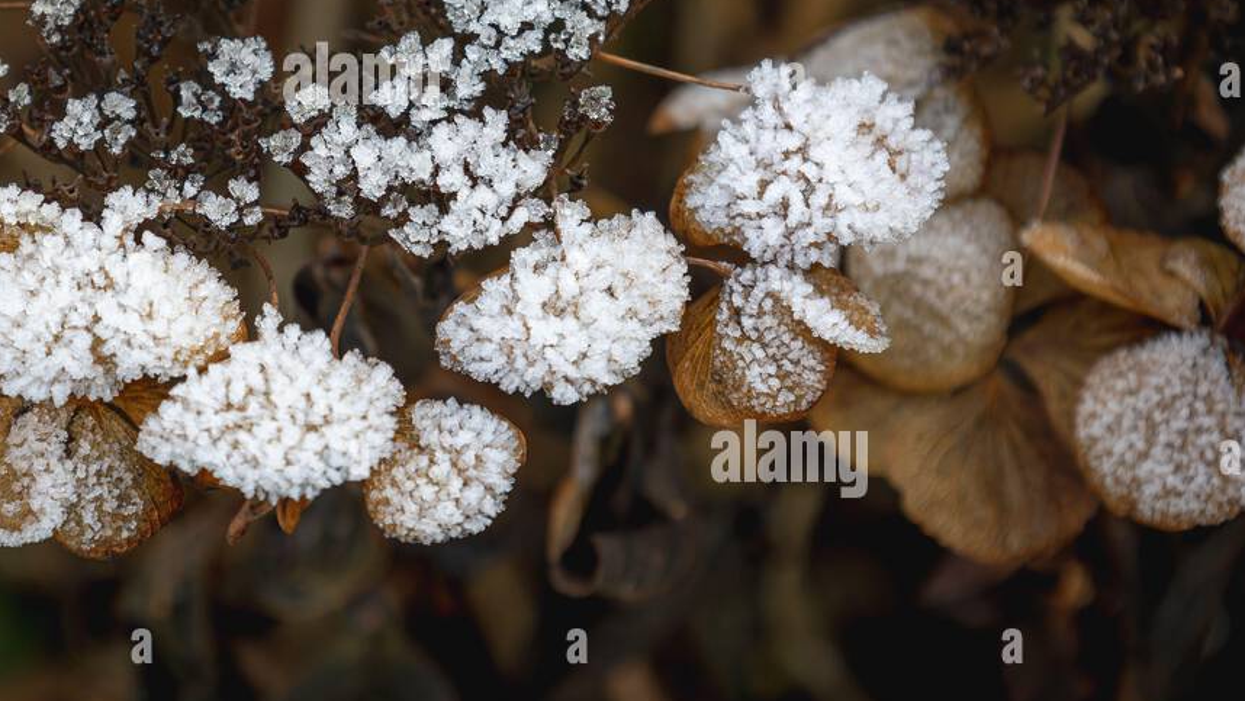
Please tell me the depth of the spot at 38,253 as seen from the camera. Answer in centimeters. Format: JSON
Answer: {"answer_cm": 12}
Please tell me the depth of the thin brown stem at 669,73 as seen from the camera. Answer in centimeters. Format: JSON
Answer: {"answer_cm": 13}
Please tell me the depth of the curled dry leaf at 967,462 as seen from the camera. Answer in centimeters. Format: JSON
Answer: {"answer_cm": 14}
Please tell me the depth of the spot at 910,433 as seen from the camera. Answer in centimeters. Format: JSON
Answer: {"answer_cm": 14}
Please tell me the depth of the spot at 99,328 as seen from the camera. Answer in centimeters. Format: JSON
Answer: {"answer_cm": 12}
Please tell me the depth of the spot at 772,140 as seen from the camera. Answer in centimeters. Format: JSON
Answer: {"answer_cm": 12}
